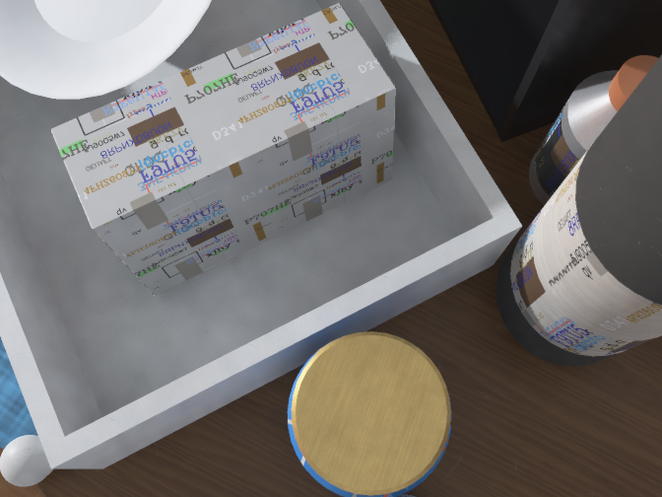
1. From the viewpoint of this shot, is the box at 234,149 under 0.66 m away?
Yes.
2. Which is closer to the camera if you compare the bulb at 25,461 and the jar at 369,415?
The jar.
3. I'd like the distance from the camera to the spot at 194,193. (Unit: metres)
Approximately 0.346 m.
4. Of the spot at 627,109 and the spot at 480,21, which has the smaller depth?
The spot at 627,109.
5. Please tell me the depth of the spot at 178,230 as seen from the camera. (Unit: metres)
Approximately 0.370 m.
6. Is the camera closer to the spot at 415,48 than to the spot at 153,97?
No.
